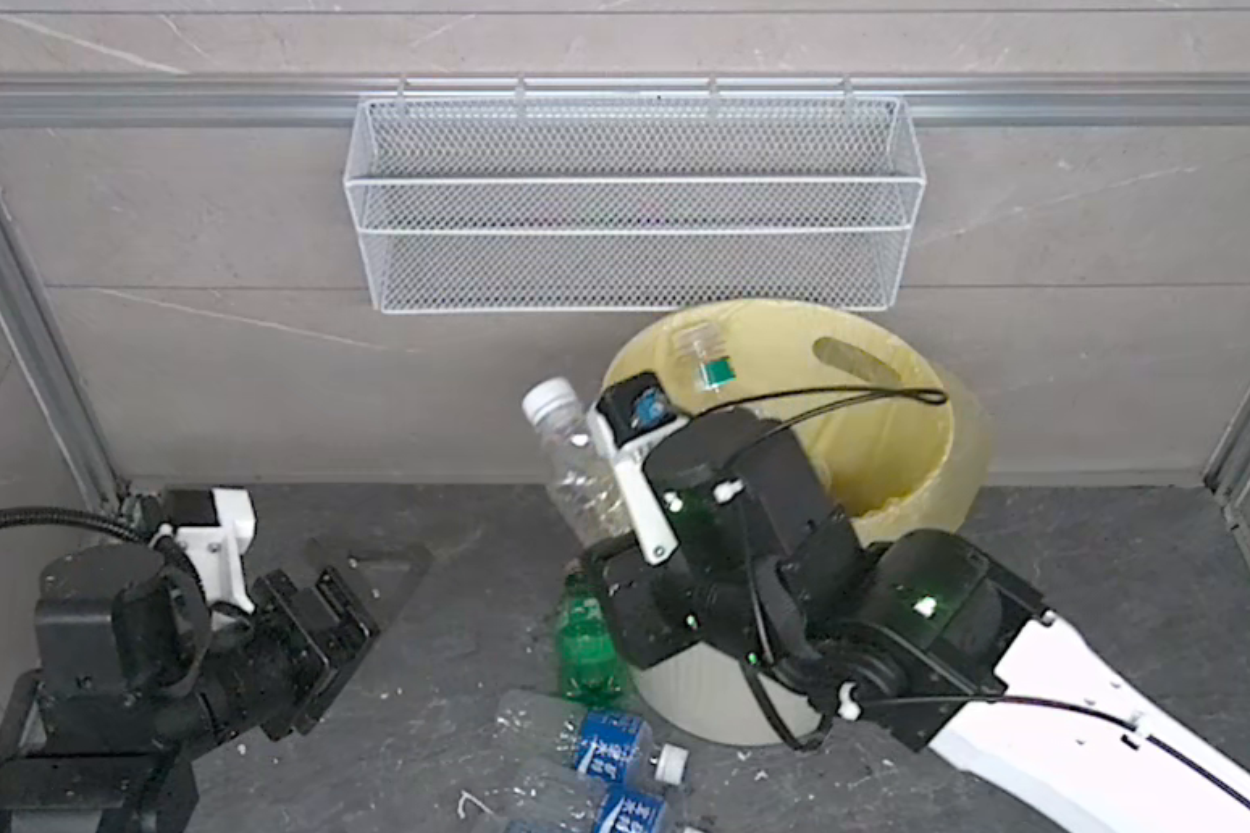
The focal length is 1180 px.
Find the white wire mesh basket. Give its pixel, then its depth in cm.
(422, 209), 90.8 cm
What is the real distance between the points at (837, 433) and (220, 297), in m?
0.578
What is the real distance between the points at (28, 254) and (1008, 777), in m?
0.978
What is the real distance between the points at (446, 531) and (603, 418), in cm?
61.8
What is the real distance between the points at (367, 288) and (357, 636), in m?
0.411
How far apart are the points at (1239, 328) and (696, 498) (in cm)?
86.7
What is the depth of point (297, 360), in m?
1.132
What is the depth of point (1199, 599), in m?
1.146
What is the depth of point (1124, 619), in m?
1.124
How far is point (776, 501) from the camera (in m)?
0.496
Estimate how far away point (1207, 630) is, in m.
1.119
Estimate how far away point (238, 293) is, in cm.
109.0
